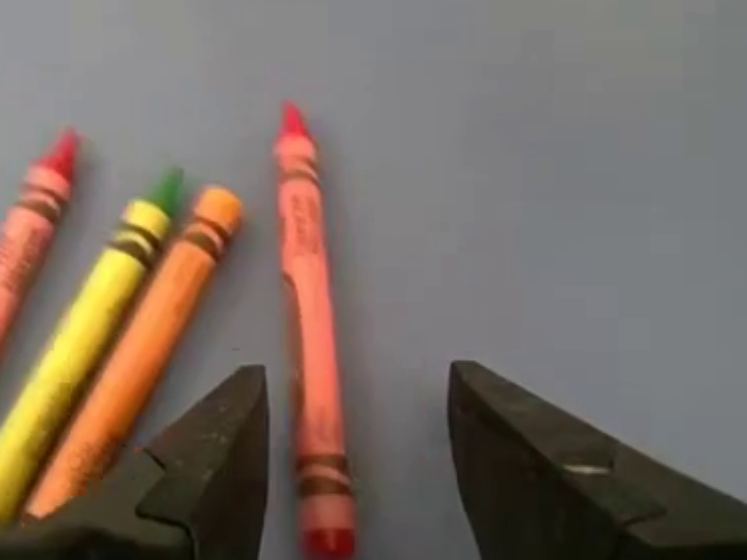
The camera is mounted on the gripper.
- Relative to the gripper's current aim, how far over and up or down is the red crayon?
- 9 mm to the left, 9 mm up
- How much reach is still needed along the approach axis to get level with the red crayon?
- 7 mm
